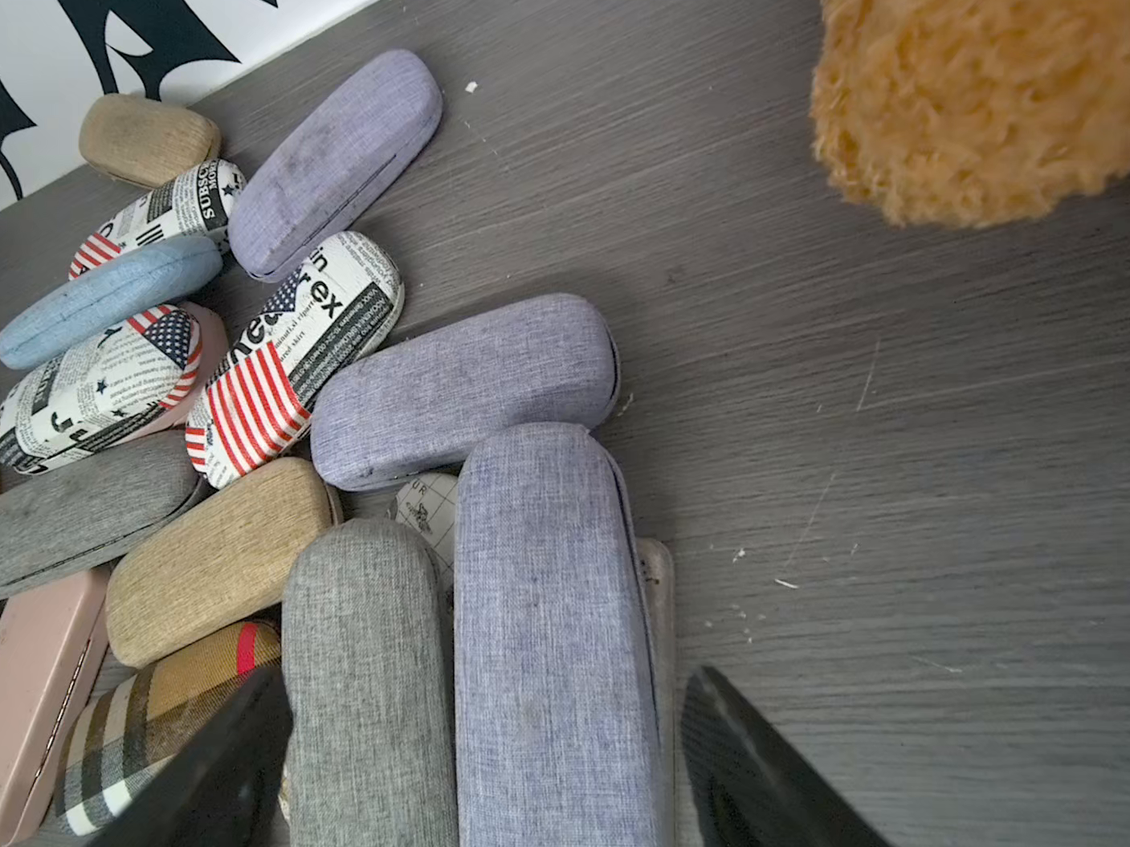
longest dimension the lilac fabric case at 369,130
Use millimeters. 153 mm
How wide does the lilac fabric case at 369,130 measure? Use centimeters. 5.9 cm
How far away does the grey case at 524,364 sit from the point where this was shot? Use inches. 9.0 in
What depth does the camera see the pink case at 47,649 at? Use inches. 12.7 in
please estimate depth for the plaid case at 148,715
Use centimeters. 26.8 cm
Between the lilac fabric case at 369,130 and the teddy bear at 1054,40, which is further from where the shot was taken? the lilac fabric case
